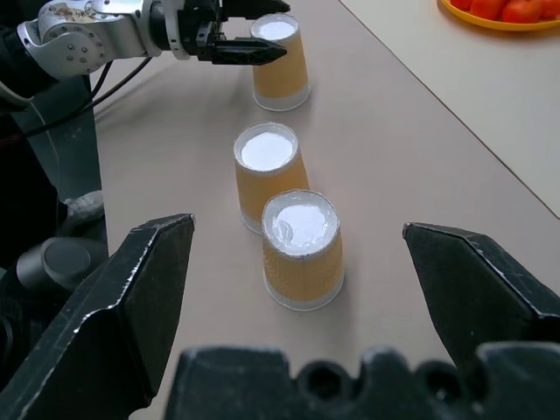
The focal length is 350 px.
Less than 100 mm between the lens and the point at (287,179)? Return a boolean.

false

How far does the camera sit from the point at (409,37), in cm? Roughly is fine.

~50 cm

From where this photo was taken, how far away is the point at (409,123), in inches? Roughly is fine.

~16 in

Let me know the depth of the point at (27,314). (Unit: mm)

~398 mm

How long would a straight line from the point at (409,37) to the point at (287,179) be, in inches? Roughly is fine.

~15 in

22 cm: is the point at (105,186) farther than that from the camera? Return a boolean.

true

